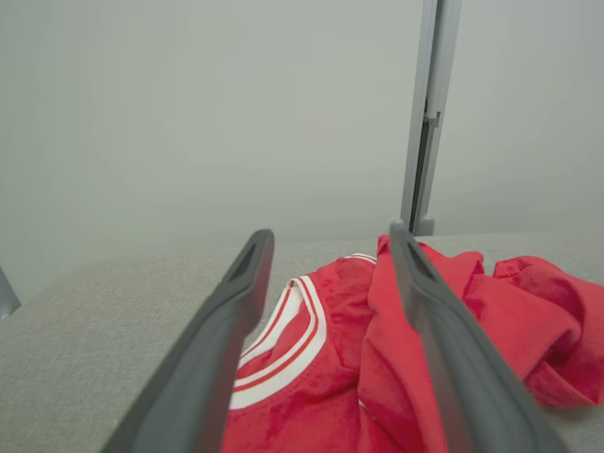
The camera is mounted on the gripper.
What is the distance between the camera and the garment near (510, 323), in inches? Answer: Roughly 7.7 in.
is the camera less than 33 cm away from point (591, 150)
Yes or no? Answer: no
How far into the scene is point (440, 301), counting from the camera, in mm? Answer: 71 mm or so.
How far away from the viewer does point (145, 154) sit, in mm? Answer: Depth: 683 mm.
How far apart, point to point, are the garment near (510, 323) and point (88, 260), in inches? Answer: Close to 35.0 in.
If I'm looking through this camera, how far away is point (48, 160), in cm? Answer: The depth is 68.5 cm.
